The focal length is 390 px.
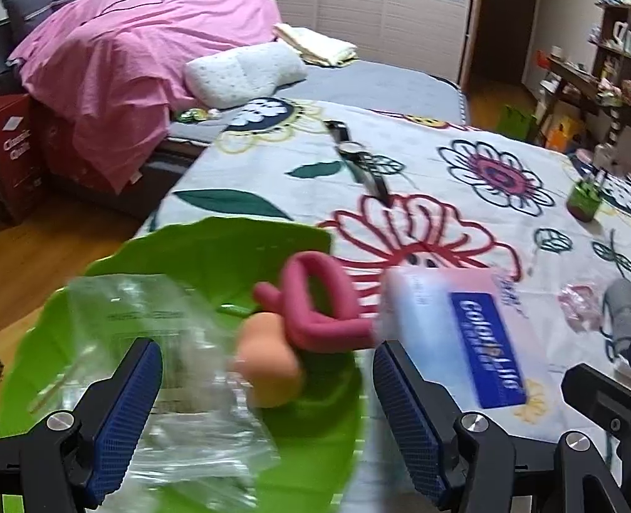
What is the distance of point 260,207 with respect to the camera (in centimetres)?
33.2

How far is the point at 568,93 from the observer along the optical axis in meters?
2.270

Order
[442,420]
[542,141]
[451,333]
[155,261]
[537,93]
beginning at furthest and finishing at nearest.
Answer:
[537,93] > [542,141] > [155,261] > [451,333] > [442,420]

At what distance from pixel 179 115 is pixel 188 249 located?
1233 mm

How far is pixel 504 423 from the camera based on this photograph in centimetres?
15.1

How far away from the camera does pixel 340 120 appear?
0.498 meters

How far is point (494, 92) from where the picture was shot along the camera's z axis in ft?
12.080

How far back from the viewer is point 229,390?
16.6 centimetres

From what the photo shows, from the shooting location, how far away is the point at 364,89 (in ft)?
5.877

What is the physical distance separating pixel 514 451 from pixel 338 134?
0.426 m

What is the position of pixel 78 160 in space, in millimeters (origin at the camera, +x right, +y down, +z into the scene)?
(-965, -392, 1331)

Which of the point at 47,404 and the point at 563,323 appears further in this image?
the point at 563,323

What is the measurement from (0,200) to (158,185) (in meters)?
0.786

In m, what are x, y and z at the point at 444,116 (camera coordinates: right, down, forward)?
(0.619, -0.639, 1.657)

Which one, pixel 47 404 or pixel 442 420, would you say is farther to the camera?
pixel 47 404

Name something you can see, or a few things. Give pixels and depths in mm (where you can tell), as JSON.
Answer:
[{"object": "crinkly clear plastic bag", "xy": [170, 383]}, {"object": "pink bent soft tube", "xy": [315, 313], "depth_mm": 205}]

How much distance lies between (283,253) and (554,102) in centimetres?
302.4

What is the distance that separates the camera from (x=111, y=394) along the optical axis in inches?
3.16
